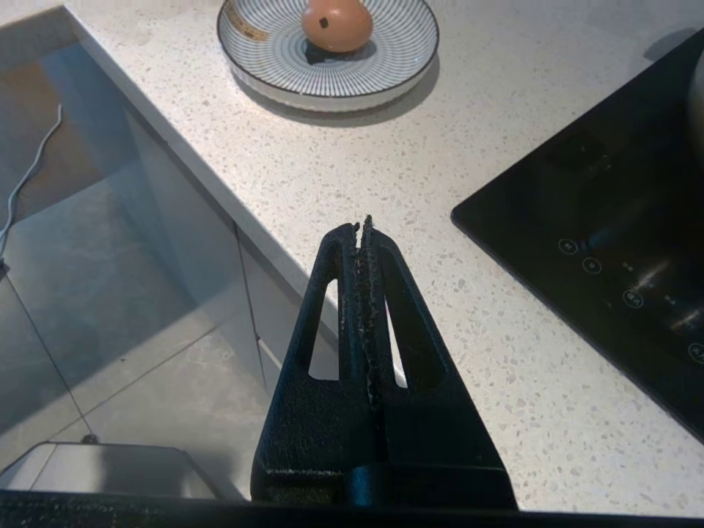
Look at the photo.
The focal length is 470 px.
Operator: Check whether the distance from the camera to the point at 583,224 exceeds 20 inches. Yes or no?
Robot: No.
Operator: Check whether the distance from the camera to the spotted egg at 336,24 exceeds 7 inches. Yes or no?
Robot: Yes.
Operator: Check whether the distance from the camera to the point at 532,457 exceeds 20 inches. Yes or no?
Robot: No.
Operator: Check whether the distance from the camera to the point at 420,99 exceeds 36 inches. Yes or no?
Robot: No.
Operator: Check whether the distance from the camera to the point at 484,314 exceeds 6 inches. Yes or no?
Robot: Yes.
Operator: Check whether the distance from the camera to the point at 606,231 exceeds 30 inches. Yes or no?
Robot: No.
